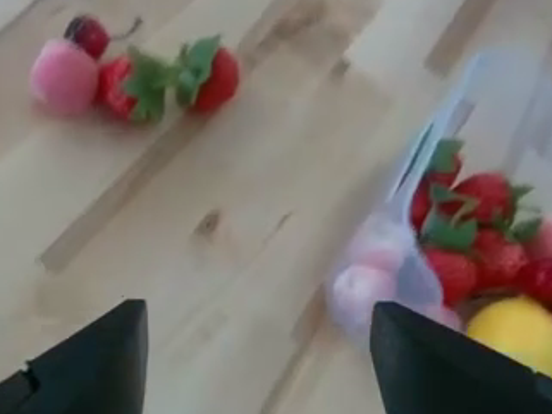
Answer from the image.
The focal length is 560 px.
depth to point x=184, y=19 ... 32 centimeters.
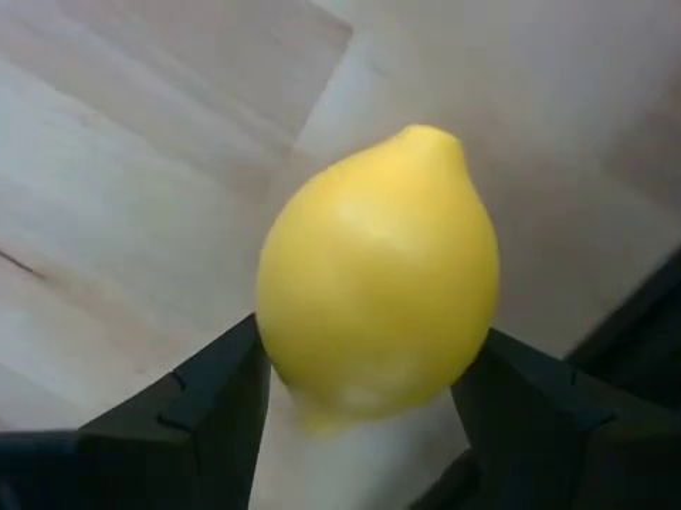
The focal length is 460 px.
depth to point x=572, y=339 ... 11 centimeters.
